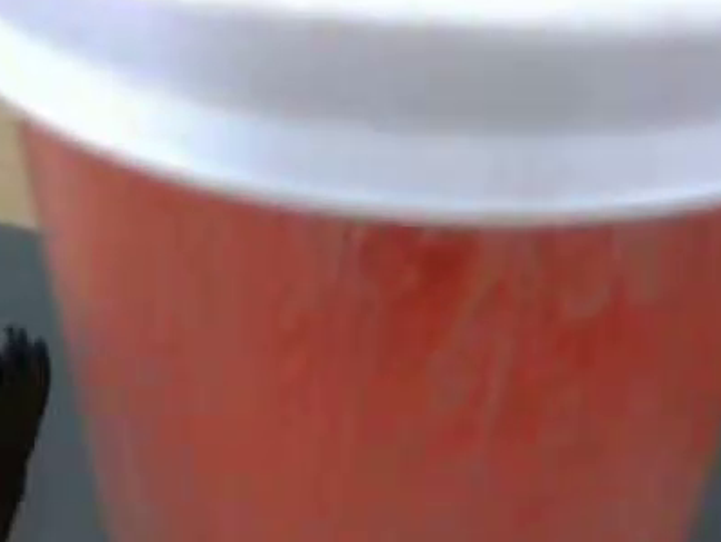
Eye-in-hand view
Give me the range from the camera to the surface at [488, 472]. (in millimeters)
64 millimeters.
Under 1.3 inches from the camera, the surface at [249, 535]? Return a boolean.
False
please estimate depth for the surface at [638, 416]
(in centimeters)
6.6 centimeters.
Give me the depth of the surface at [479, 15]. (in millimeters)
47 millimeters.
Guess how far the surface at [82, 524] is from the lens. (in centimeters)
26.3 centimeters.
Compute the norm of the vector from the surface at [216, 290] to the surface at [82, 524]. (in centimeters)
22.4 centimeters.
